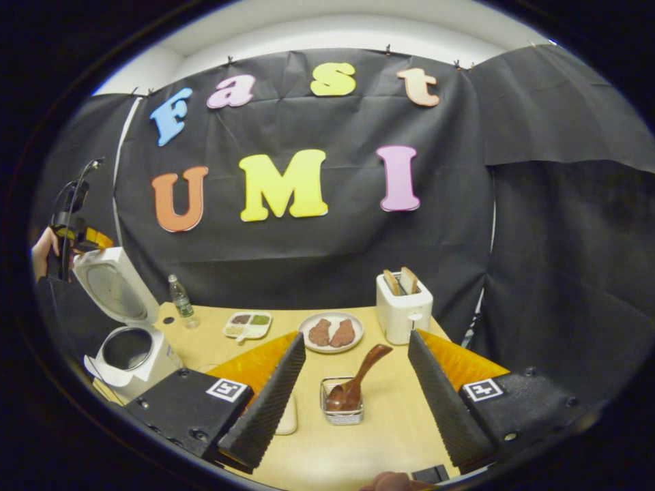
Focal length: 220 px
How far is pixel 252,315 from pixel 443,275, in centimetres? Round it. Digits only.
83

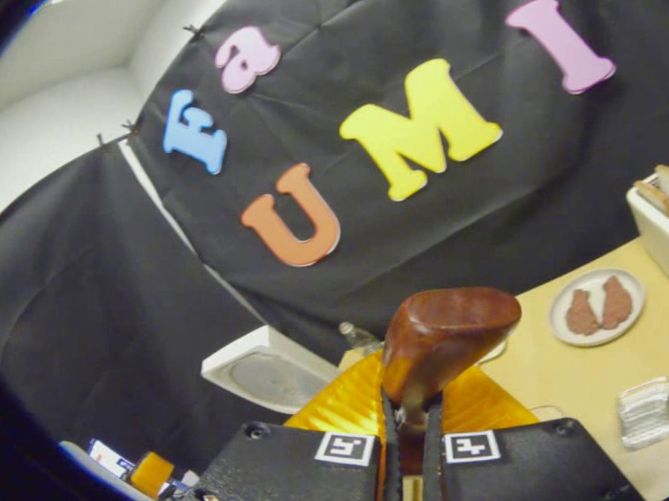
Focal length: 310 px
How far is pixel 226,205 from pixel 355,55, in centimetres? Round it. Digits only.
68

